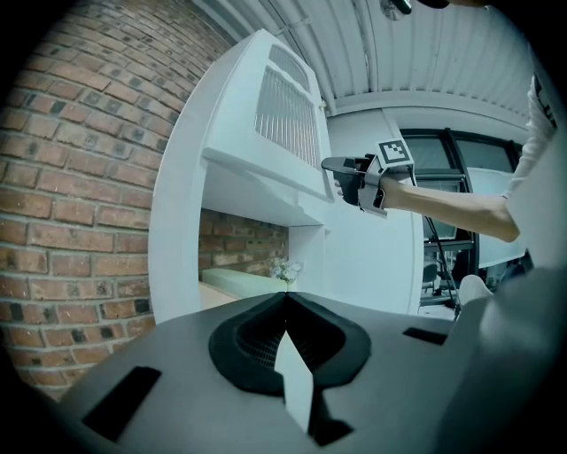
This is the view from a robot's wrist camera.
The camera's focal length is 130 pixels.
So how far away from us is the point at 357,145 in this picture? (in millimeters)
About 1197 millimeters from the camera.
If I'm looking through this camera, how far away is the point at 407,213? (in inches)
Estimated at 37.4 inches.
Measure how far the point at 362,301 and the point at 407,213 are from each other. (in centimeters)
88.4 centimeters or so.
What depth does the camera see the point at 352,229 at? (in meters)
I'd estimate 1.120 meters.
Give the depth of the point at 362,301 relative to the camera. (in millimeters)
992 millimeters, roughly.
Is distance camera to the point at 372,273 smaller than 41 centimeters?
no
